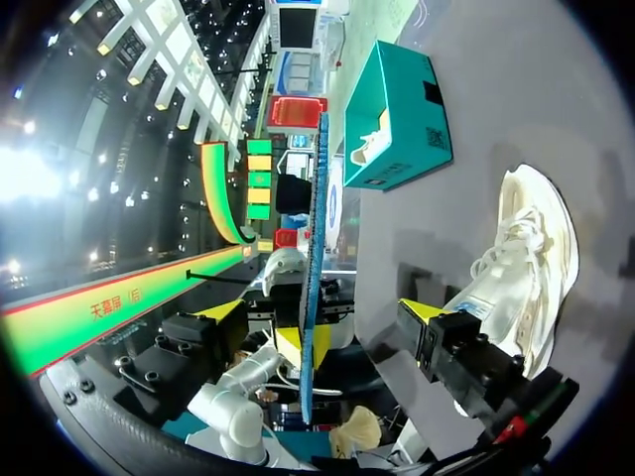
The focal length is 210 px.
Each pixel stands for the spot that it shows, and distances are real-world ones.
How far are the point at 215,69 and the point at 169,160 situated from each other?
4.043m

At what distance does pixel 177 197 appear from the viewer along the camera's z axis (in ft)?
18.409

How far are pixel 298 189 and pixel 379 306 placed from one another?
20.563 ft

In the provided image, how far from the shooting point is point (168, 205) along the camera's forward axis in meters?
5.238

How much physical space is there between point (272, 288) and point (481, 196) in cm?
34.3

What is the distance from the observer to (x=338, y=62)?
4.740 metres

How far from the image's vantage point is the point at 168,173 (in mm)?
5017

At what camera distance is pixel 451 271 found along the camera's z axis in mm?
335

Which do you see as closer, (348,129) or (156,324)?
(348,129)

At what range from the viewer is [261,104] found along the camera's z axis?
7.055 m

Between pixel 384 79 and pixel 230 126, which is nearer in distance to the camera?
pixel 384 79

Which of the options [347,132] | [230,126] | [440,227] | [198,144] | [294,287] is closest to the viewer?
[294,287]

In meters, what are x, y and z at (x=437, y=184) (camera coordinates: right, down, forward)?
(0.245, -0.092, 0.395)

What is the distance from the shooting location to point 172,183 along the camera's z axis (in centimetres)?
527.2

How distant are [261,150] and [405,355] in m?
7.875

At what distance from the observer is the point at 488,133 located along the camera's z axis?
23.2cm

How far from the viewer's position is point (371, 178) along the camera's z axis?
1.792ft

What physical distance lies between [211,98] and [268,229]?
218.79 inches

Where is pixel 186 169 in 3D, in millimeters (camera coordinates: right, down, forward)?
(-4550, -1972, 5795)

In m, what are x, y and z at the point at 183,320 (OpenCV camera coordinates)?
(-0.056, 0.037, 0.065)

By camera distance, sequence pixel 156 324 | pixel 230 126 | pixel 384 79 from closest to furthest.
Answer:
pixel 384 79 → pixel 156 324 → pixel 230 126

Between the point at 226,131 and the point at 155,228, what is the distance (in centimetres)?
447.4

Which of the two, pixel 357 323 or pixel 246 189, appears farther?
pixel 246 189
